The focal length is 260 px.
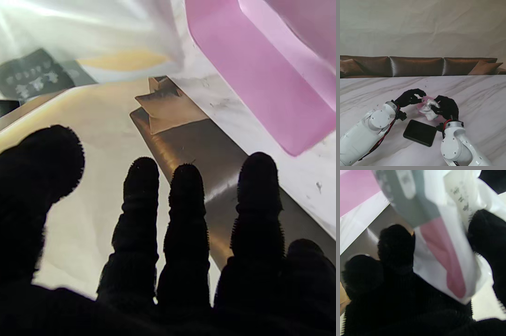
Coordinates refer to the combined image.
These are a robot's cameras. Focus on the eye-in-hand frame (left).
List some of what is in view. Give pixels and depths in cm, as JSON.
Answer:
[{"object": "pink tissue box", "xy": [302, 70], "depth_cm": 22.7}]

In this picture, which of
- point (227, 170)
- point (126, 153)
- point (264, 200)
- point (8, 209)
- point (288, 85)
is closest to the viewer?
point (8, 209)

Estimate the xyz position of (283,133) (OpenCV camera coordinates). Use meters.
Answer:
(0.101, -0.030, 0.219)

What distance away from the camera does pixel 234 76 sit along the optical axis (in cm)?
24.5

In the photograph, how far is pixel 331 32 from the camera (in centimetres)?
12.0

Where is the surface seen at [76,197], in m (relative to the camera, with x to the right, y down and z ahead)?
(-0.216, 0.071, 0.611)

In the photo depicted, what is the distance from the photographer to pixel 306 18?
0.405 ft

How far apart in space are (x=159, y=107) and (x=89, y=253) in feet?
1.45

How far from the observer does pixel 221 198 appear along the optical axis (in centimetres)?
50.2

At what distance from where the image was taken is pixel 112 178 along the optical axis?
0.62 m

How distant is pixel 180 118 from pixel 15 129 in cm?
57.9

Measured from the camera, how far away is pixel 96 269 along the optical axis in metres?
0.49

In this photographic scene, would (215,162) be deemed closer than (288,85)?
No

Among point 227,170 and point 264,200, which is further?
point 227,170

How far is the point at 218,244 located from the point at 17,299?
1.411 feet

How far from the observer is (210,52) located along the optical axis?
25.3 centimetres

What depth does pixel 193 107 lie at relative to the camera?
70.6cm

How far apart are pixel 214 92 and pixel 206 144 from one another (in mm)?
161
